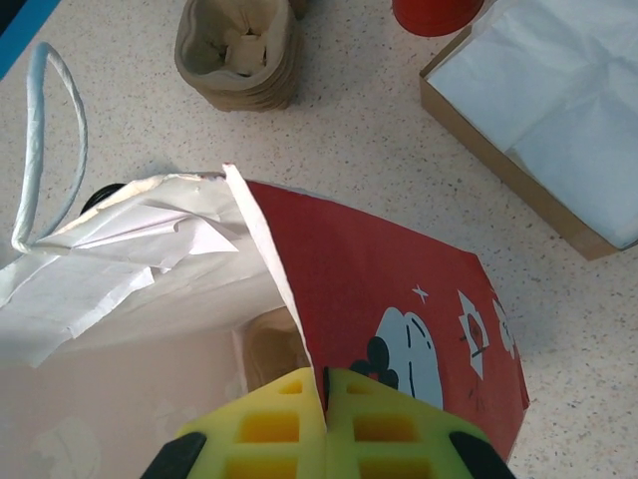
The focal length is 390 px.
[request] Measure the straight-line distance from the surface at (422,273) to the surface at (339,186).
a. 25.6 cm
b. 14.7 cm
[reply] a. 25.6 cm
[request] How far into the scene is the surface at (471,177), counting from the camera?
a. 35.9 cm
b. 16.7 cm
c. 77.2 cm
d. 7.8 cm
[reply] a. 35.9 cm
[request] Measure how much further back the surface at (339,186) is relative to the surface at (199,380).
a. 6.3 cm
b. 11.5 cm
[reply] b. 11.5 cm
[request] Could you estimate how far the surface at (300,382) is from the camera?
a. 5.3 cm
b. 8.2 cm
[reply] b. 8.2 cm
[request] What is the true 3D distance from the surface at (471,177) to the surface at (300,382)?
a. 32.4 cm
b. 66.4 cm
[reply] a. 32.4 cm
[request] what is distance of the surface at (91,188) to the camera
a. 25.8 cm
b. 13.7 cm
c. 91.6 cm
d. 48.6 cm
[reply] d. 48.6 cm
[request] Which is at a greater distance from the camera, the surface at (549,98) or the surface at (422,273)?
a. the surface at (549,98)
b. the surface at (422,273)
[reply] a. the surface at (549,98)
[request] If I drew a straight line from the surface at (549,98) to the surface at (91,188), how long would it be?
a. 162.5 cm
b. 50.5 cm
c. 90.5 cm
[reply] b. 50.5 cm
